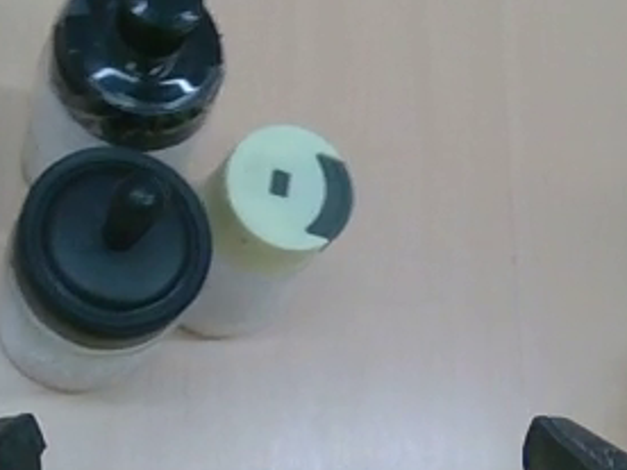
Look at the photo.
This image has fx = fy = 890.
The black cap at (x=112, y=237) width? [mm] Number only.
59
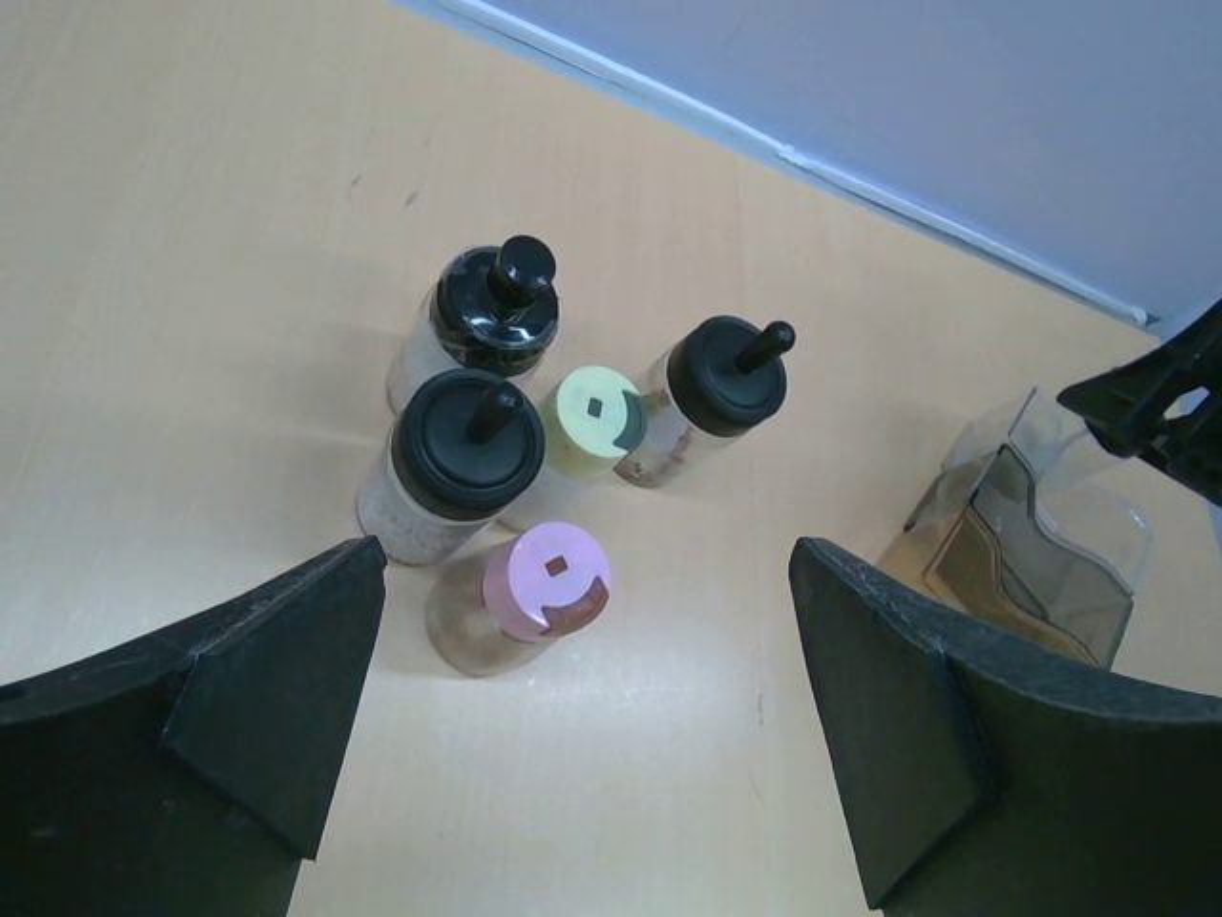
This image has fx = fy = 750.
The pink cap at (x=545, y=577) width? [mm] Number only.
53
